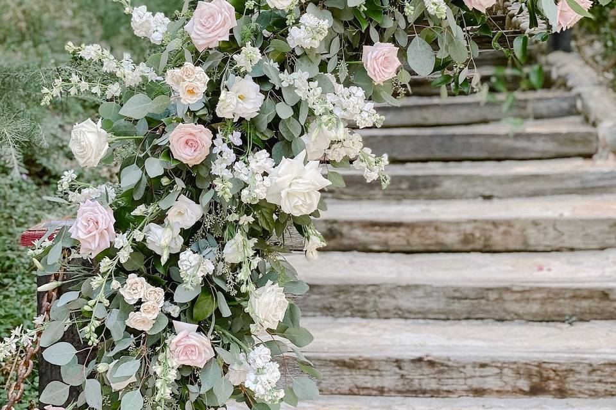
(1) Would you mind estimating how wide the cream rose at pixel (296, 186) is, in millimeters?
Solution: 97 mm
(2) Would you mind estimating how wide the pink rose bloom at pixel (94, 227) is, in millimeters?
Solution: 65 mm
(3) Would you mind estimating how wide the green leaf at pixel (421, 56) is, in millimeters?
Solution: 44 mm
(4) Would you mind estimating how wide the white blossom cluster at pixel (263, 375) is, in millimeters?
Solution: 59 mm
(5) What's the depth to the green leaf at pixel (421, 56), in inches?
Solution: 57.3 in
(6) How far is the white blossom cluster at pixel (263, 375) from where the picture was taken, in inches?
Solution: 54.1 in
